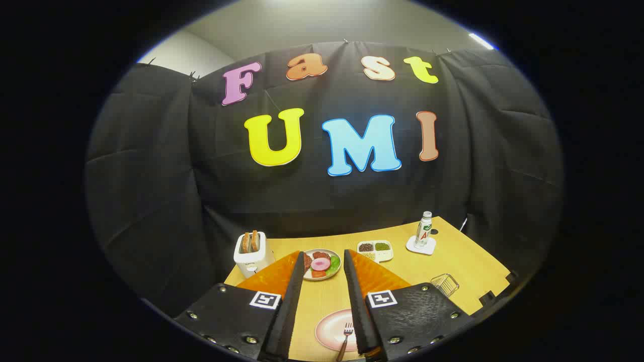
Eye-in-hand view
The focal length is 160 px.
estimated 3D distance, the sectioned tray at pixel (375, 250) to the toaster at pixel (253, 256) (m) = 0.50
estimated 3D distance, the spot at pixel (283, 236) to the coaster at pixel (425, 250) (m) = 0.74
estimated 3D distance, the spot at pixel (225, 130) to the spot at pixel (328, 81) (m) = 0.62
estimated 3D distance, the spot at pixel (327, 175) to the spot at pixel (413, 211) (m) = 0.57
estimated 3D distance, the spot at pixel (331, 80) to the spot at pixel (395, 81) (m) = 0.37
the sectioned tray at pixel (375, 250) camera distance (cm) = 66
